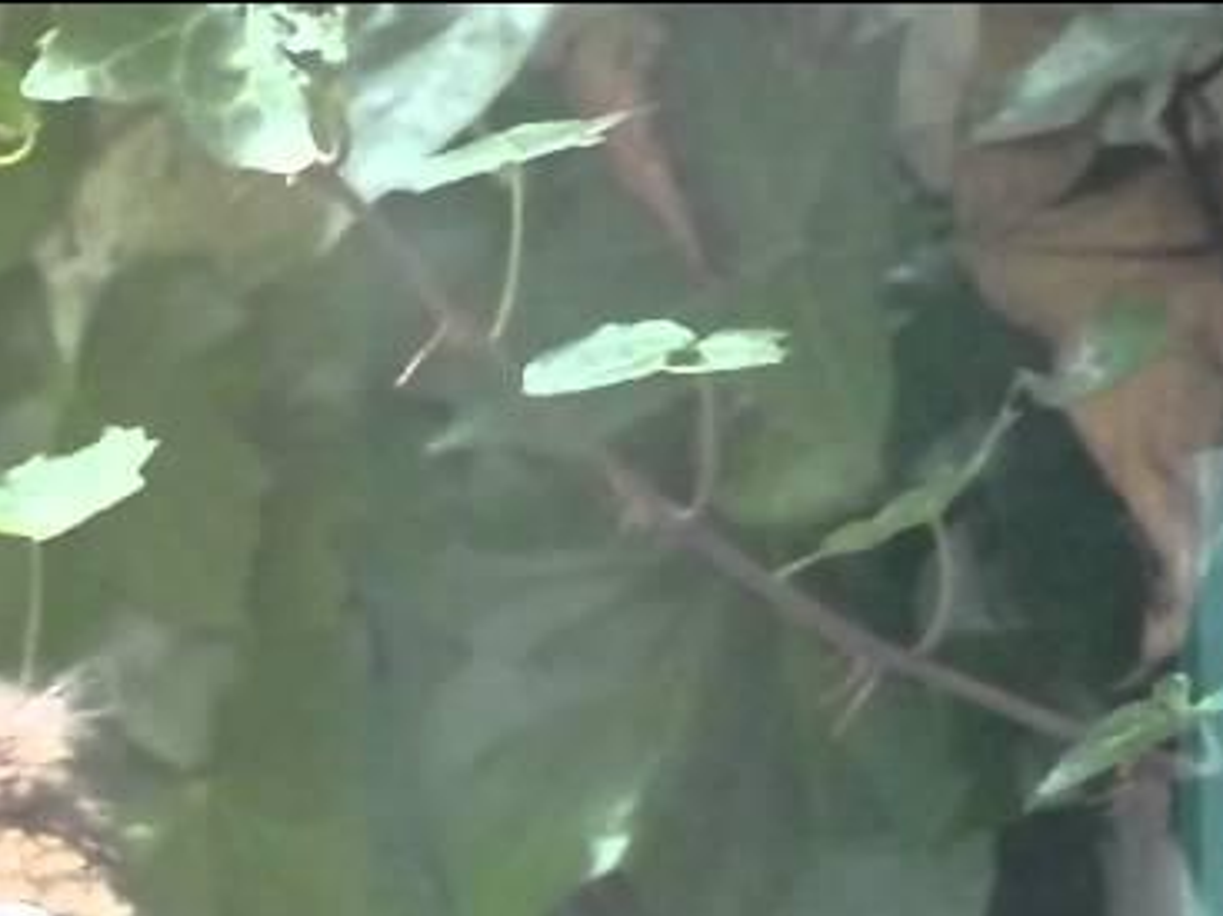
Give me the depth of the thin branch at (708, 531). -> The camera sees the thin branch at (708, 531) at a depth of 55.4 cm.
Give me the depth of the spot at pixel (381, 428). -> The camera sees the spot at pixel (381, 428) at a depth of 55.3 cm.
Give me the depth of the spot at pixel (271, 677). -> The camera sees the spot at pixel (271, 677) at a depth of 55.2 cm.
Give me the depth of the spot at pixel (1181, 368). -> The camera sees the spot at pixel (1181, 368) at a depth of 56.0 cm.
Give me the depth of the spot at pixel (438, 681). -> The camera sees the spot at pixel (438, 681) at a depth of 55.3 cm.
